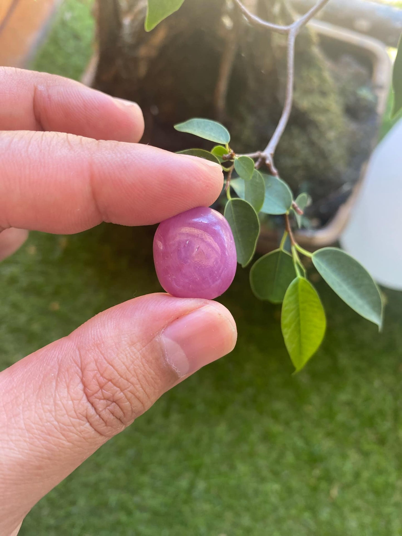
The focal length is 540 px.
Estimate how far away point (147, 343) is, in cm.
13.3
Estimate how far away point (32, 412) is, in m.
0.130
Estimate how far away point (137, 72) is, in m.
0.216
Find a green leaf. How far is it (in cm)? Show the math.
Position in the image: (302, 321)
Opposite edges: (301, 277), (302, 367)
Size in the image = sqrt((302 - 301)**2 + (367 - 277)**2) = 90 px
Real size ~ 2.4 cm
Depth = focal length * real size / size in the image = 540 * 2.4 / 90 = 14.4 cm
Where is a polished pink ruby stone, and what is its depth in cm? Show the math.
Position in the image: (195, 254)
Opposite edges: (194, 209), (196, 297)
Size in the image = sqrt((196 - 194)**2 + (297 - 209)**2) = 88 px
Real size ~ 2.1 cm
Depth = focal length * real size / size in the image = 540 * 2.1 / 88 = 12.9 cm
